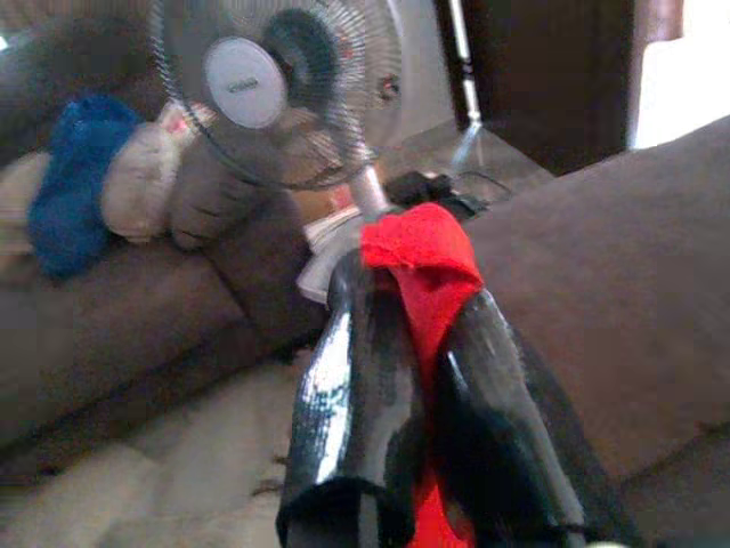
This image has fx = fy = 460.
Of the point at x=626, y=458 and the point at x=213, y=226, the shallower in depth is the point at x=626, y=458.
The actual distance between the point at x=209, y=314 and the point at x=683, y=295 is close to 873mm.
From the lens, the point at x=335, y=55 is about 575mm away.
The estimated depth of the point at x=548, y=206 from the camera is 460mm.
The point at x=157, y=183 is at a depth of 976mm.
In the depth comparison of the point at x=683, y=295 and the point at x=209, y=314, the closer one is the point at x=683, y=295.
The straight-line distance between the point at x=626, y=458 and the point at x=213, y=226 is 793mm.
